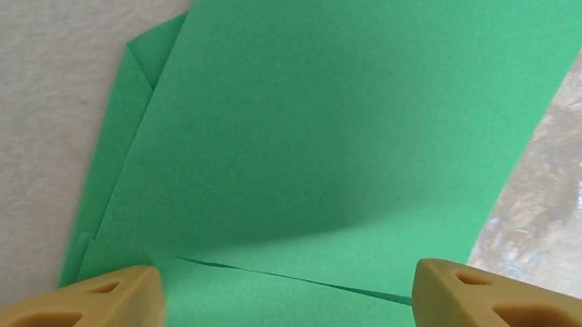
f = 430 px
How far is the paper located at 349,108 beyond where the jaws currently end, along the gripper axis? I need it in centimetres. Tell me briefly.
2.4 cm along the approach axis.
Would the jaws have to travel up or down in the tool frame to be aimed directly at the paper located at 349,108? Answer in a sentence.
You'd move up.
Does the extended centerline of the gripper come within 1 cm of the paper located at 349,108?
nope
